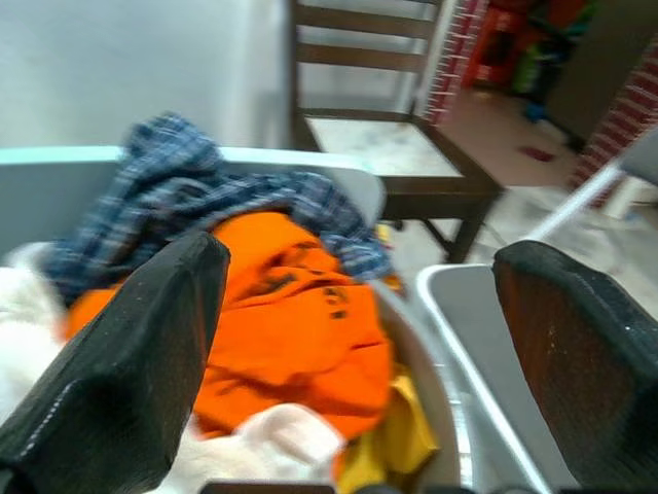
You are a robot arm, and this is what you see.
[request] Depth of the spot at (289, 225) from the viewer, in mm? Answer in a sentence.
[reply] Along the camera's viewing axis, the spot at (289, 225) is 293 mm out.
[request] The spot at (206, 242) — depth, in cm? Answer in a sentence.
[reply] Looking through the camera, the spot at (206, 242) is about 8.8 cm away.
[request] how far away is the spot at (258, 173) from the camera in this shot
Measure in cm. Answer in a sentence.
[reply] The spot at (258, 173) lies at roughly 37.3 cm from the camera.
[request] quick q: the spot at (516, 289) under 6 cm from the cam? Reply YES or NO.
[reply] NO
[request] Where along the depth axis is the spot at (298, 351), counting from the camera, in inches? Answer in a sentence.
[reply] The range from the camera to the spot at (298, 351) is 9.1 in.
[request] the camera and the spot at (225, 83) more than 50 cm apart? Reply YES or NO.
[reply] YES
